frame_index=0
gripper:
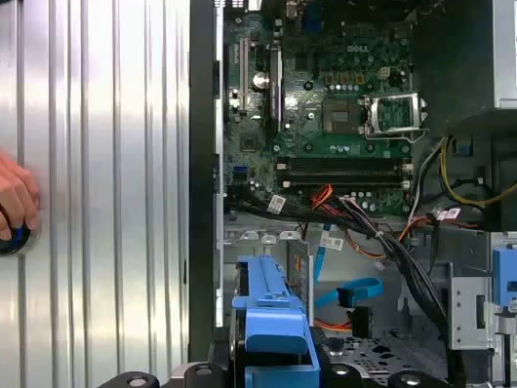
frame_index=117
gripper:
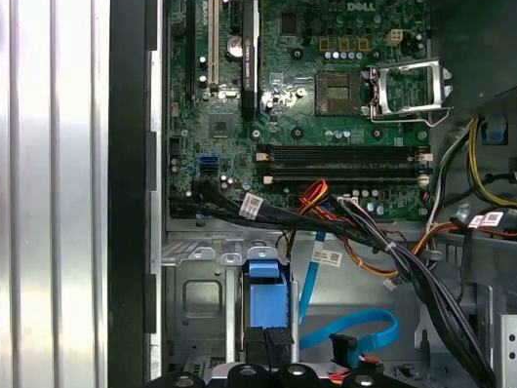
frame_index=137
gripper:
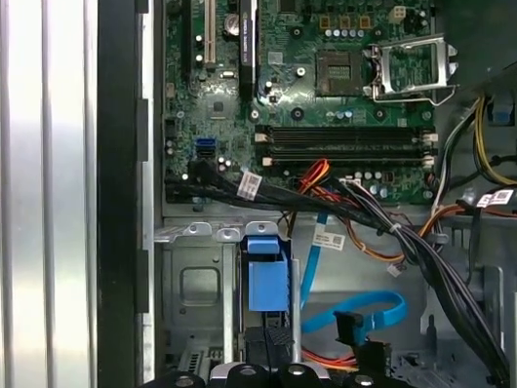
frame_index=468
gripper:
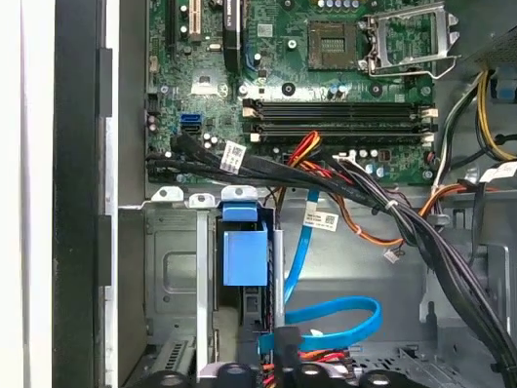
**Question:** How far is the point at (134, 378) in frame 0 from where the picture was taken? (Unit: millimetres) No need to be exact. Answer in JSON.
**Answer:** {"answer_mm": 107}

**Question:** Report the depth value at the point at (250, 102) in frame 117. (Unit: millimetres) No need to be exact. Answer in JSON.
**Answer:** {"answer_mm": 294}

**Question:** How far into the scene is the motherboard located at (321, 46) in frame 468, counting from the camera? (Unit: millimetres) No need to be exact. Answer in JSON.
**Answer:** {"answer_mm": 333}

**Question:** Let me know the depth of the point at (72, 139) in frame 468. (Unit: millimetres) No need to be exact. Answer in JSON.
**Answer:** {"answer_mm": 165}

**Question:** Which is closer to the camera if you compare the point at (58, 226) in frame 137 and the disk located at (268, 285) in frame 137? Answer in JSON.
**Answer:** {"answer": "disk located at (268, 285) in frame 137"}

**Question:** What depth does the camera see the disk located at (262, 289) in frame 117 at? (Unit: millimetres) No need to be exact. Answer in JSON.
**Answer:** {"answer_mm": 220}

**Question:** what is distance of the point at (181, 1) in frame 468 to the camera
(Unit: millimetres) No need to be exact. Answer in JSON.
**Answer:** {"answer_mm": 324}

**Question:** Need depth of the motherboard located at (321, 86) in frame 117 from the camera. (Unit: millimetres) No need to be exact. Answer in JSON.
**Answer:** {"answer_mm": 365}

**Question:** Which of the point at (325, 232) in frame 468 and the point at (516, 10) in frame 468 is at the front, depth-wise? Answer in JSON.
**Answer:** {"answer": "point at (516, 10) in frame 468"}

